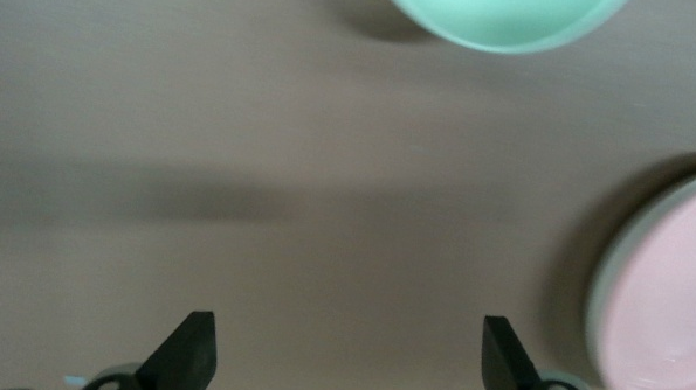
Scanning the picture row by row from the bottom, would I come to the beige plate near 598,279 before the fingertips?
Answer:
no
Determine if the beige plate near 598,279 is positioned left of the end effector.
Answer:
no
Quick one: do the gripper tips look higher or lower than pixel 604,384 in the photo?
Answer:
higher
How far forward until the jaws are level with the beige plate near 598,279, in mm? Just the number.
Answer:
131
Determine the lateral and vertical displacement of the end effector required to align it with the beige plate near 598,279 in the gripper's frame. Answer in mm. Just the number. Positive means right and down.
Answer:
[155, 22]
